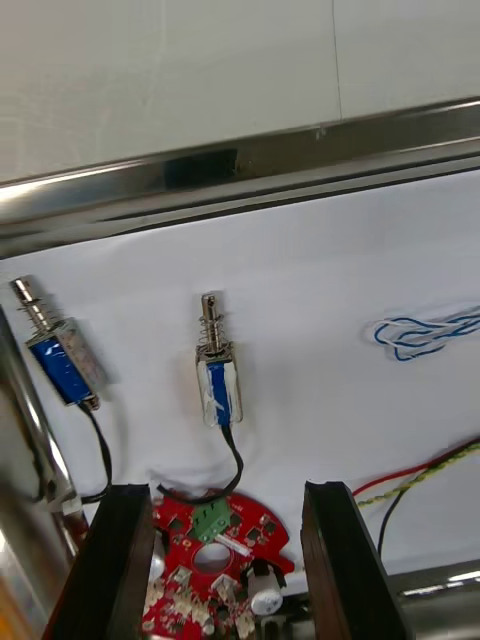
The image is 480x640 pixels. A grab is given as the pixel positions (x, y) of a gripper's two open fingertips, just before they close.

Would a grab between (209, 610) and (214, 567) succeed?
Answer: No

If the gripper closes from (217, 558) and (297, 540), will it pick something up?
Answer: No

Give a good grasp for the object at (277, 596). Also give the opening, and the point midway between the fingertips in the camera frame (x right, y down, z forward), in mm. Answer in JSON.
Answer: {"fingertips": [[226, 595], [301, 579]], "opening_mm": 38, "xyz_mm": [17, 137, 191]}

